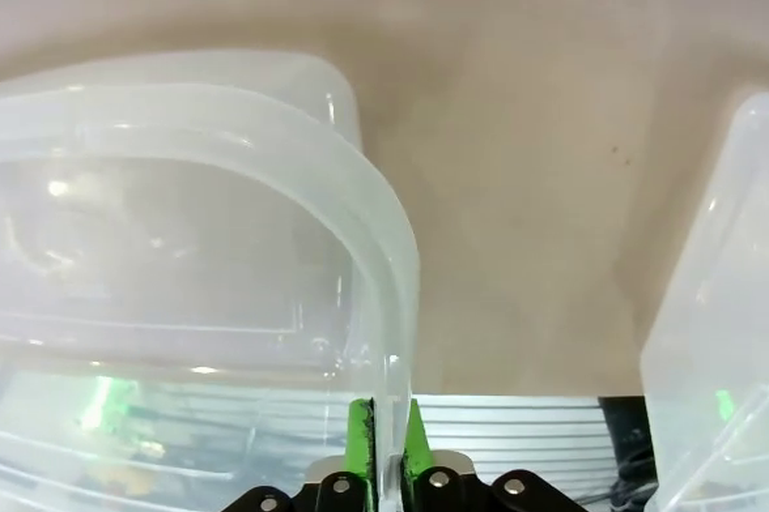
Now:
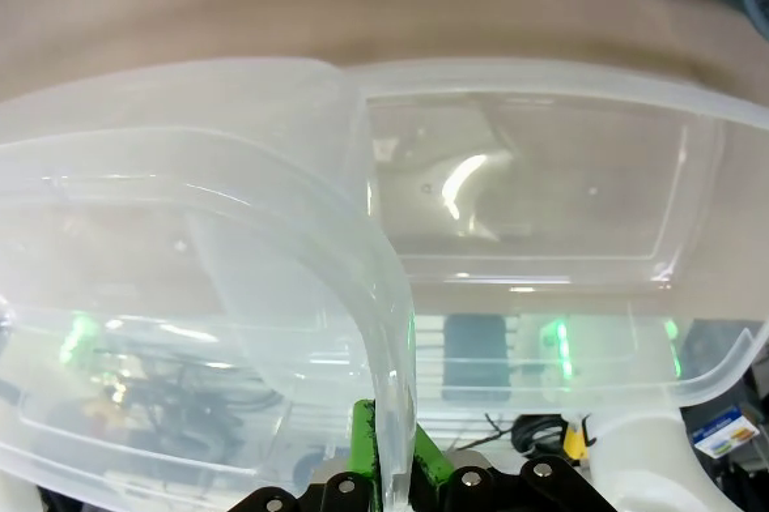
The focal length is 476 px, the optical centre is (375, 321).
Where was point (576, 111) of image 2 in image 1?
out of view
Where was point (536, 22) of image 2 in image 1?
out of view
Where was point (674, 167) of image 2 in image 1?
out of view
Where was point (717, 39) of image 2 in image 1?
out of view
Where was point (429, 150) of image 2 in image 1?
out of view
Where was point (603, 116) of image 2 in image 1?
out of view
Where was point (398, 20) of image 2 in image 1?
out of view
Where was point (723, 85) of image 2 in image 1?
out of view
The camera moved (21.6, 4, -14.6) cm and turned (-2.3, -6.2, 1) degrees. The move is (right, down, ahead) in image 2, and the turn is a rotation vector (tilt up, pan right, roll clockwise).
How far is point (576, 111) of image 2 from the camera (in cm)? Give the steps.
In image 1: out of view, so can't triangulate
Estimated depth ≈ 24.3 cm
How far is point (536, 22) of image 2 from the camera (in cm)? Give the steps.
In image 1: out of view, so can't triangulate
Estimated depth ≈ 21.0 cm
